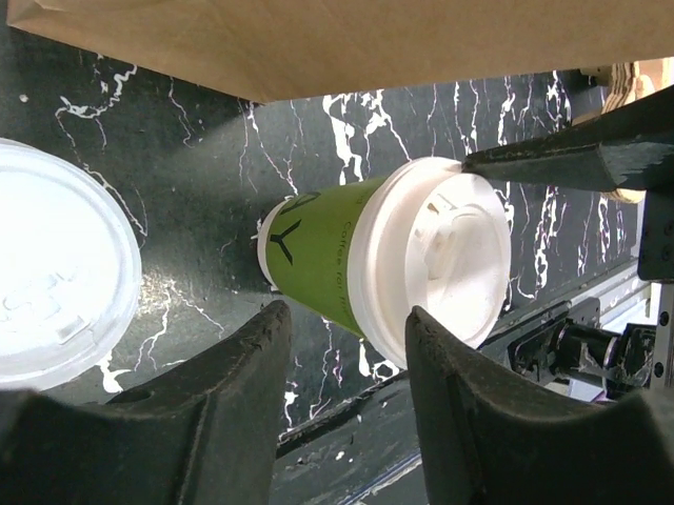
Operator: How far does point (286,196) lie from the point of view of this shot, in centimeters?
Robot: 27.5
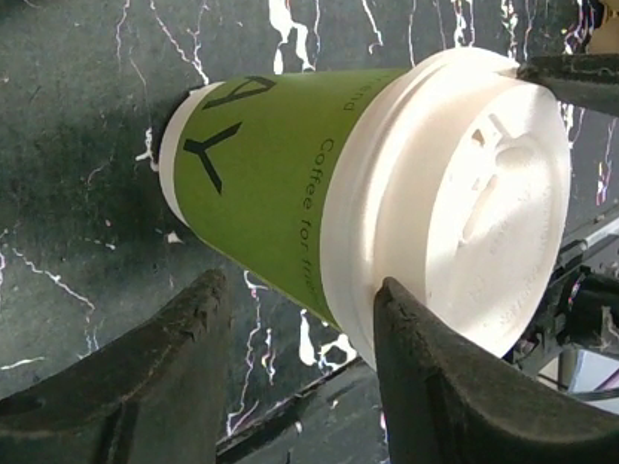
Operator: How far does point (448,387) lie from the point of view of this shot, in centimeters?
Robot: 8.0
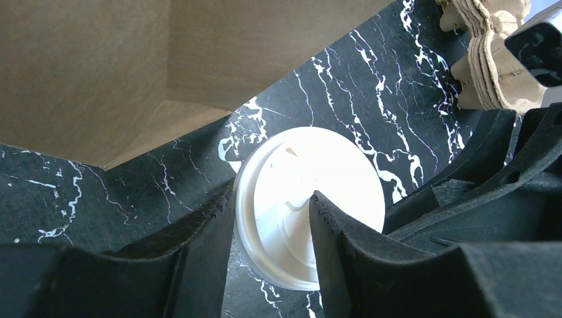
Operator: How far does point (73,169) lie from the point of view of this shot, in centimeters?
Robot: 21.4
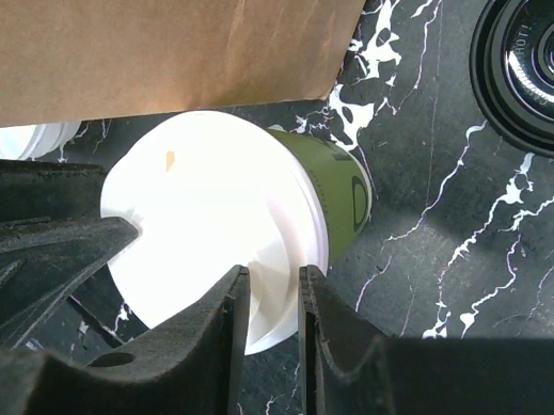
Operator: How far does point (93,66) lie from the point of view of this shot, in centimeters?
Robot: 12.7
